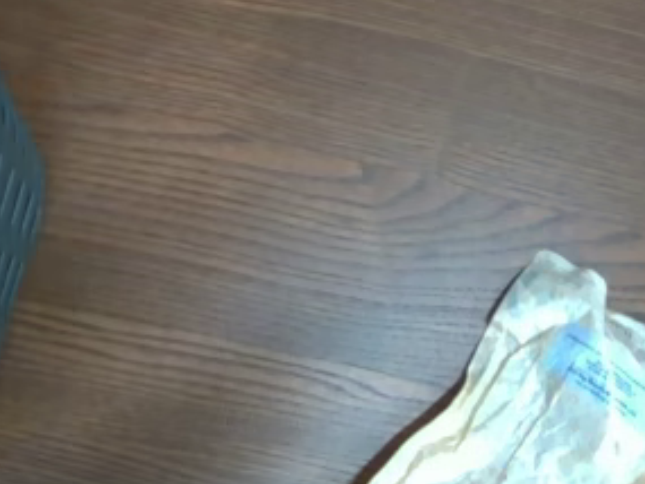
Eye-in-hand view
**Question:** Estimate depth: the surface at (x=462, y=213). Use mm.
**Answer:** The surface at (x=462, y=213) sits about 457 millimeters away.

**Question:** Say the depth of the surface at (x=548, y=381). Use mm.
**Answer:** It's 421 millimeters away.

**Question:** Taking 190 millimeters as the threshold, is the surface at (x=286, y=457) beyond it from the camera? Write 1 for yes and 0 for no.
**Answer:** 1

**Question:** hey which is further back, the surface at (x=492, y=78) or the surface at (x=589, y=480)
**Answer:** It's the surface at (x=492, y=78).

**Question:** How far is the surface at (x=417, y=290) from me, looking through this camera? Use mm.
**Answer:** Its depth is about 447 millimeters.

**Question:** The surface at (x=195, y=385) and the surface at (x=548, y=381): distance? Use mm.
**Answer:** Looks like 205 millimeters.

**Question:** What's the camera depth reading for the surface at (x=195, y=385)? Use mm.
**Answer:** The depth is 427 millimeters.

